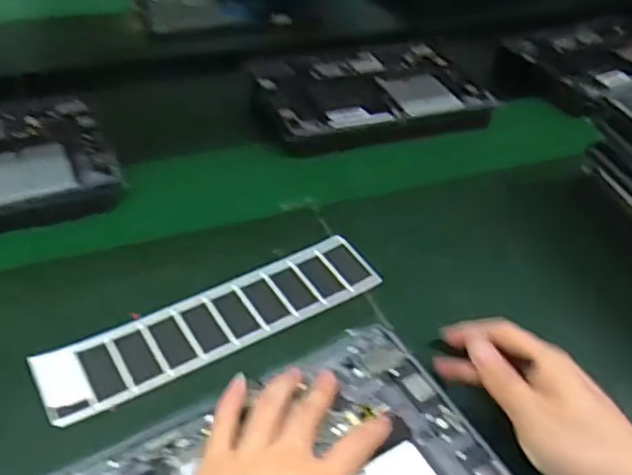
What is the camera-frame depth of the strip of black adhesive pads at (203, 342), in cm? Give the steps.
Edges: (41, 394), (369, 263)
Actual size across the line of sight ≈ 27.4 cm
Size in the image = √((369 - 41)² + (394 - 263)²) = 353 px
Focal length ≈ 620 px
Distance = focal length × actual size / size in the image = 620 × 27.4 / 353 = 48.1 cm
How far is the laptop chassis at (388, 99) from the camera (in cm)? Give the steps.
Edges: (259, 118), (482, 87)
Actual size across the line of sight ≈ 26.2 cm
Size in the image = √((482 - 259)² + (118 - 87)²) = 225 px
Distance = focal length × actual size / size in the image = 620 × 26.2 / 225 = 72.2 cm
